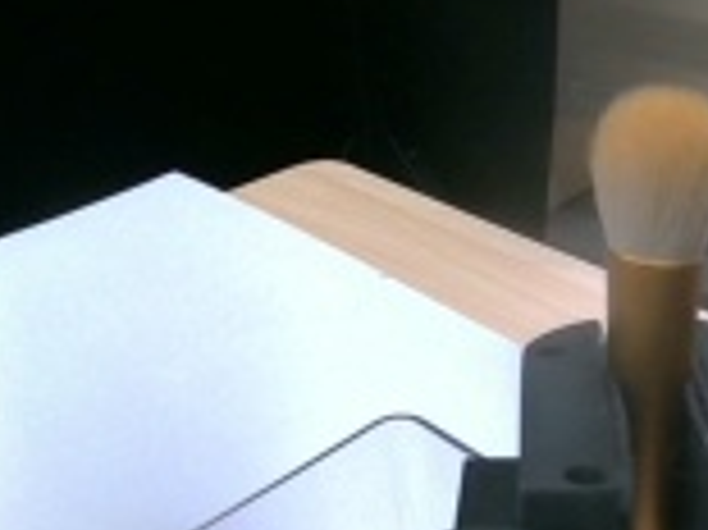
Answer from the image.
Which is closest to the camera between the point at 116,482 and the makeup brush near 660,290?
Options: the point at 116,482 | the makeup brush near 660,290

the makeup brush near 660,290

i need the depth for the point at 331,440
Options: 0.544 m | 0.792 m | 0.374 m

0.374 m

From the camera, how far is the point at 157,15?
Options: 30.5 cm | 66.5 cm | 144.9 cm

144.9 cm

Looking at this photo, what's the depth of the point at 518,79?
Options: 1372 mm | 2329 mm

1372 mm

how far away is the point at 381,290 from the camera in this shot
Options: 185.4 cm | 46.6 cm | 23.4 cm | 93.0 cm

46.6 cm

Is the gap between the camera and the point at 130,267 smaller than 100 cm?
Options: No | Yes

Yes

